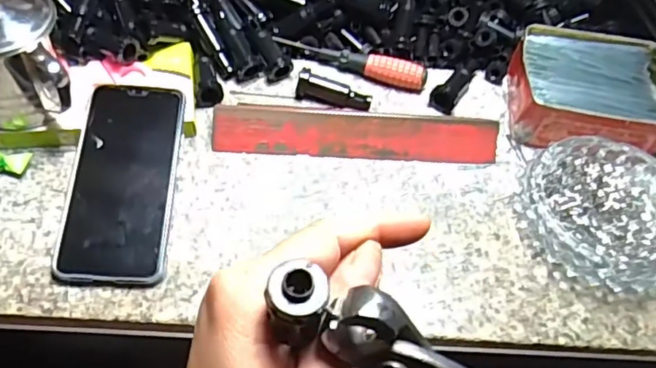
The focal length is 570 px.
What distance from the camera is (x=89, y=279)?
0.382 meters

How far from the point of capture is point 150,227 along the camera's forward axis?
0.398 metres

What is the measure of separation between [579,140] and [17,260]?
442 millimetres

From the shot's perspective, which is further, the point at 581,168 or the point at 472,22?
the point at 472,22

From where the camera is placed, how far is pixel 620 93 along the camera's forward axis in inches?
19.33

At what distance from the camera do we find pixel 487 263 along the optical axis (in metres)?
0.427

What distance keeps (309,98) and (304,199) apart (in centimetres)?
10.5

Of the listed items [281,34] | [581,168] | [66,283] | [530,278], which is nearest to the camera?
[66,283]

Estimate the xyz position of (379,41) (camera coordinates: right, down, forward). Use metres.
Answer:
(0.049, -0.137, 0.548)

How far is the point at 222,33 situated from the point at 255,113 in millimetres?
108

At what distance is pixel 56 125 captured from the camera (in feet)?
1.437

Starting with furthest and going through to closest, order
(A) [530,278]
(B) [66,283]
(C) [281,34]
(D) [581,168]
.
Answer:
(C) [281,34], (D) [581,168], (A) [530,278], (B) [66,283]

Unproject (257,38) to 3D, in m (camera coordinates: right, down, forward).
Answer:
(-0.064, -0.133, 0.517)

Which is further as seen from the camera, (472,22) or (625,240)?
(472,22)

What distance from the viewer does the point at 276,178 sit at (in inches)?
17.80

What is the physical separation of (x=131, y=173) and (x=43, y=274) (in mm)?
93

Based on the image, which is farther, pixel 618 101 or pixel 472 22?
pixel 472 22

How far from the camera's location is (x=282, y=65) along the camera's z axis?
49.8 cm

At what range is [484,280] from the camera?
16.50 inches

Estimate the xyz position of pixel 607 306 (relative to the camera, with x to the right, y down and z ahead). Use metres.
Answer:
(0.199, 0.088, 0.419)

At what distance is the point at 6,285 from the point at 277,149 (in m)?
0.220

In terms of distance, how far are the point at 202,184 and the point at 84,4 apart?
18.7 centimetres

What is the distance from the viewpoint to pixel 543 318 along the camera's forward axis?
40.9 centimetres
